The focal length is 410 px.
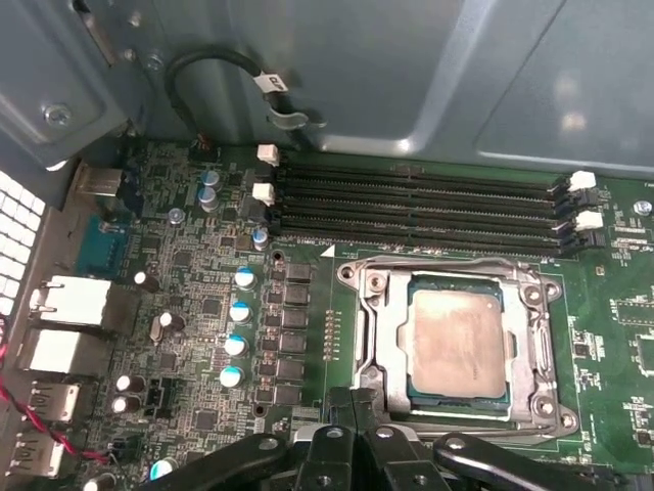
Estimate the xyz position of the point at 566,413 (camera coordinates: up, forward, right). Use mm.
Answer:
(-68, 166, 100)

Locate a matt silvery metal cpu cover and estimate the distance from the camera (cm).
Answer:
(387,339), 16.9 cm

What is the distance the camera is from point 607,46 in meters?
0.137

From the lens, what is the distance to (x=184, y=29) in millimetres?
144

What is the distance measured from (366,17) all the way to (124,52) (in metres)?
0.086

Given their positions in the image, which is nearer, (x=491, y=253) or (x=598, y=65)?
(x=598, y=65)

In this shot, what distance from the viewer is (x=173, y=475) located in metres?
0.089

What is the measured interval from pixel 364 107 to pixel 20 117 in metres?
0.127

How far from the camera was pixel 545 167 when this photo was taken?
20.4 cm

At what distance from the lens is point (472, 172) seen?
0.204 m

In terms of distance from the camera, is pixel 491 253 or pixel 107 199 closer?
pixel 107 199

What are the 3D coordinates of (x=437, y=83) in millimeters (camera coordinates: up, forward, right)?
(67, 162, 46)

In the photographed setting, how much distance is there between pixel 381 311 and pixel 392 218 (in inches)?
1.78

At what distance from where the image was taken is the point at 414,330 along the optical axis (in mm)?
170

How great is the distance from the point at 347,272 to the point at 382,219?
31 mm

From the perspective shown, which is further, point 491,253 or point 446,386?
point 491,253

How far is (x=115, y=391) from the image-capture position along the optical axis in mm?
162

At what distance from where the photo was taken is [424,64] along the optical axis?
0.508ft
